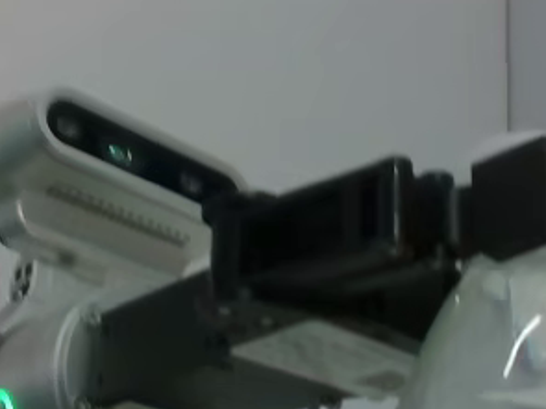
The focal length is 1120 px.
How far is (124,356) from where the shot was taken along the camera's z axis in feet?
1.044

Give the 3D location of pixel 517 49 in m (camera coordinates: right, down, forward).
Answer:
(0.196, -0.124, 0.907)

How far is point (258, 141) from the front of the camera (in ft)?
2.748

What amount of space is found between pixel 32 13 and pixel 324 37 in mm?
219

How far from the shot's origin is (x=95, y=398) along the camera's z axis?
0.325 m

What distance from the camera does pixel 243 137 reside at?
83.4 cm

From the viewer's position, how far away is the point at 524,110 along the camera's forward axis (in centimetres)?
89.4

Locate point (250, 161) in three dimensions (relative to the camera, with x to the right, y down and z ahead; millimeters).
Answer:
(-16, -32, 834)

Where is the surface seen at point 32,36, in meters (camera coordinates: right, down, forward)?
(-0.165, -0.115, 0.784)

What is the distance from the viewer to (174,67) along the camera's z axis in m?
0.818

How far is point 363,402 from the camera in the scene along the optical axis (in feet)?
2.849

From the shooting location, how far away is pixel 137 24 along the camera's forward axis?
811 mm

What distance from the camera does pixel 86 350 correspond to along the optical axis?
1.081ft
